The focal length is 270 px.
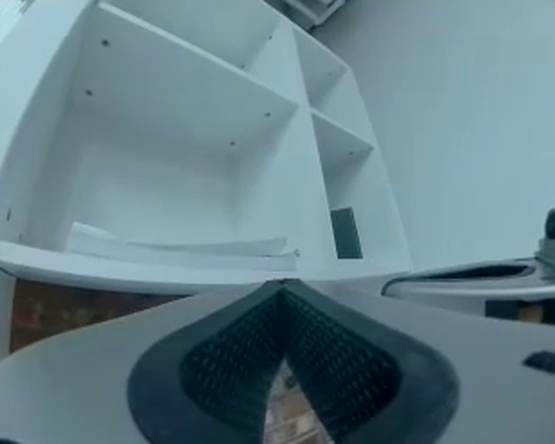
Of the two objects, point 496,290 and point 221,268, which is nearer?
point 496,290

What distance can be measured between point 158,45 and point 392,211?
0.595 metres

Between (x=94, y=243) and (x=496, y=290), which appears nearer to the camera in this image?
(x=496, y=290)

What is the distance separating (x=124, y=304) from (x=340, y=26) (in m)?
1.591

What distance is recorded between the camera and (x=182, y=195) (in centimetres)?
54.0

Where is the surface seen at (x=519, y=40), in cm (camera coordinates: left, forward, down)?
(-85.1, 60.7, -56.0)

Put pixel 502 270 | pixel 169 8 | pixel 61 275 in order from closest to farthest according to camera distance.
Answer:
1. pixel 502 270
2. pixel 61 275
3. pixel 169 8

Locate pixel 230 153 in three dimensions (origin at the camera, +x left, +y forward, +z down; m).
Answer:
(0.112, 0.626, -0.159)

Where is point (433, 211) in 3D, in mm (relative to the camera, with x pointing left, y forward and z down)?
(-534, 874, -17)

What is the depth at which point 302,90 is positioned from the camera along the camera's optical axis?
519 millimetres

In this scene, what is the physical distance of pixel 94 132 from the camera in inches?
17.09

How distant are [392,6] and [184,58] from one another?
124.2cm

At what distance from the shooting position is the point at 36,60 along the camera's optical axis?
174 millimetres

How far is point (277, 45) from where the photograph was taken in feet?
1.909

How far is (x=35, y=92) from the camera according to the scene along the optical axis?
17.4 centimetres

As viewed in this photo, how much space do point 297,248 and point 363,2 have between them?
4.749ft

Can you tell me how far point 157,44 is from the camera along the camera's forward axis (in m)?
0.318

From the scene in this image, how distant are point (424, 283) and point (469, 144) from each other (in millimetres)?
889

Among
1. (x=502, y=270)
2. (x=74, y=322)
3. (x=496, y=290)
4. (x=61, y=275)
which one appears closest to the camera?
(x=496, y=290)

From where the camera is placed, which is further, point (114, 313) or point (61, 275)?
point (114, 313)

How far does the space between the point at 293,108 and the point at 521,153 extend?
2.419 ft

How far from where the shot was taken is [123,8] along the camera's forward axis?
1.564 ft

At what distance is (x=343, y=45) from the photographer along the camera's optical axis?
1212mm
